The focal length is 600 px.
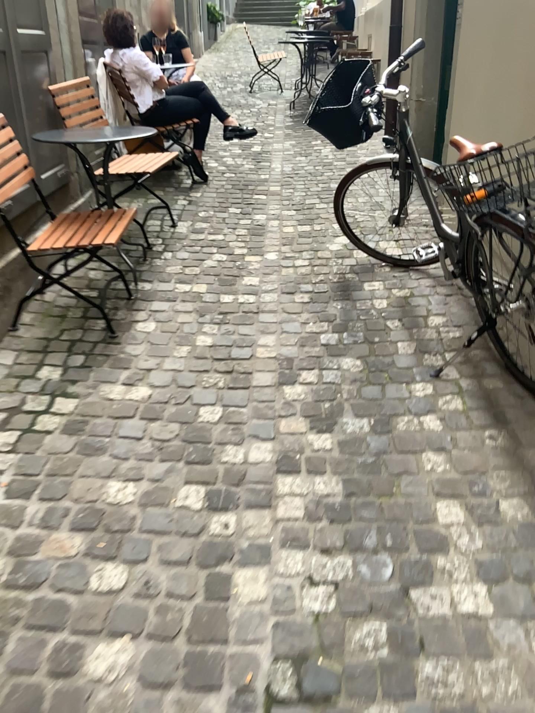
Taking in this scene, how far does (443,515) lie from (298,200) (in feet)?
9.98

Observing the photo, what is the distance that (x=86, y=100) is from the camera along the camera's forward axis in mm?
3447

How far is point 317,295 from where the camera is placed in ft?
10.1

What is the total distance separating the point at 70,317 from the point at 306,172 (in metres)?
2.81

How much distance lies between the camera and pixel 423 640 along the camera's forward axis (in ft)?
4.79

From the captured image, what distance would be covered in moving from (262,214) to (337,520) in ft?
9.00

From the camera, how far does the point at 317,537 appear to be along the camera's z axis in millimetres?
1763

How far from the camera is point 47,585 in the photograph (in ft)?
5.29

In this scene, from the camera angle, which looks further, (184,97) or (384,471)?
(184,97)

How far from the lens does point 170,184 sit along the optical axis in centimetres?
464

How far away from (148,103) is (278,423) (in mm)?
3103

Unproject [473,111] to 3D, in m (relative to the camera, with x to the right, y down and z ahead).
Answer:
(1.06, -1.22, 3.07)

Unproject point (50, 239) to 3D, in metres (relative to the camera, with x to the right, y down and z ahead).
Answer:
(-0.94, -0.48, 2.61)

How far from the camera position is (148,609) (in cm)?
156

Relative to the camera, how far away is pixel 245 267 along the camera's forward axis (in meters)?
3.40

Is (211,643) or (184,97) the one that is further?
(184,97)

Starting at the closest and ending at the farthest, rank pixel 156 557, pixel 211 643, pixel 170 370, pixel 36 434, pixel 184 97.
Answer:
pixel 211 643 < pixel 156 557 < pixel 36 434 < pixel 170 370 < pixel 184 97

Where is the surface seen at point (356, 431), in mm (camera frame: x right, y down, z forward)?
(327, 300, 2162)

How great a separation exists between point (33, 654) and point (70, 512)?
0.45 metres

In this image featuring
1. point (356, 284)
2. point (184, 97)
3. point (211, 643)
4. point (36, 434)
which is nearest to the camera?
point (211, 643)

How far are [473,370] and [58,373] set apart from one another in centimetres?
169

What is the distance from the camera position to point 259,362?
8.43ft

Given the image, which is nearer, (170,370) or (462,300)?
(170,370)
